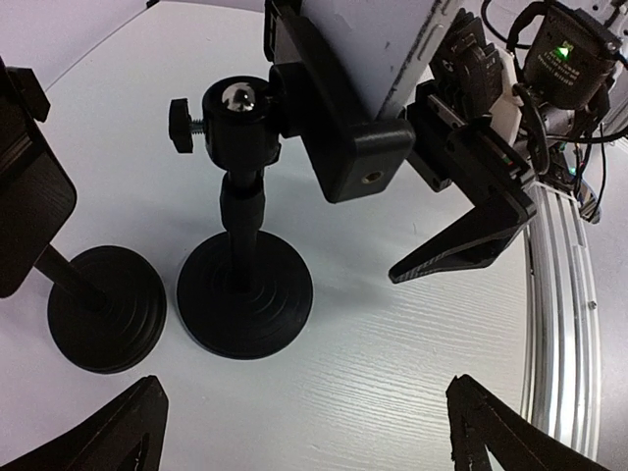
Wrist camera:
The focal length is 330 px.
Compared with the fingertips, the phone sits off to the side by 2.3 cm right.
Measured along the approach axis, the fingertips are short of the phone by 4.9 cm.
